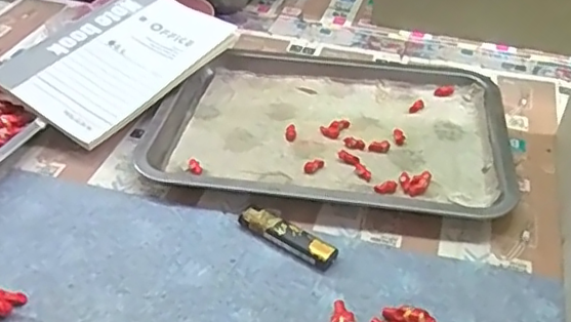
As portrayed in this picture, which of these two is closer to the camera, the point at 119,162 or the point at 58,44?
the point at 119,162

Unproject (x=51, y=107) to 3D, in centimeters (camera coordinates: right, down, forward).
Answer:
(-20.1, -4.6, 53.8)

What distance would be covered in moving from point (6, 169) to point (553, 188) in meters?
0.460

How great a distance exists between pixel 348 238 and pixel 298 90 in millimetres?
201

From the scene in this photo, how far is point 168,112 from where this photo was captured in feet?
1.864

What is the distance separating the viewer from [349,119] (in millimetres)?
579

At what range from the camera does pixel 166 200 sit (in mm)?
499

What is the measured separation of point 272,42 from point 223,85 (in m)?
0.103

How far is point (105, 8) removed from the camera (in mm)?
650

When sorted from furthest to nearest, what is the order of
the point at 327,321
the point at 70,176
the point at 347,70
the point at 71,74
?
1. the point at 347,70
2. the point at 71,74
3. the point at 70,176
4. the point at 327,321

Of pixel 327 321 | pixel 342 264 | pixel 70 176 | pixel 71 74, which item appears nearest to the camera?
pixel 327 321

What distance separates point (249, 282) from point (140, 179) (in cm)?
14.2

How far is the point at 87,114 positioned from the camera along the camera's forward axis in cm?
54.1

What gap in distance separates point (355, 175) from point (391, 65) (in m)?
0.190

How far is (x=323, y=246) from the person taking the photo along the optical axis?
0.452 metres

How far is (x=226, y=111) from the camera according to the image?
0.594 m

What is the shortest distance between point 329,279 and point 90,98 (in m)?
0.273

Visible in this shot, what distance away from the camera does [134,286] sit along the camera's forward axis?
433 mm

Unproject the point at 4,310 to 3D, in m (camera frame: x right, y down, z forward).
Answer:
(-0.185, 0.098, 0.413)

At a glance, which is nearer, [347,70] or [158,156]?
[158,156]

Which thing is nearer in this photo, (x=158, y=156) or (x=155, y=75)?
(x=158, y=156)

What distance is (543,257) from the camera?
0.455 m

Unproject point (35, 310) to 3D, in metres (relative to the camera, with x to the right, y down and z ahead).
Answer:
(-0.167, 0.100, 0.420)
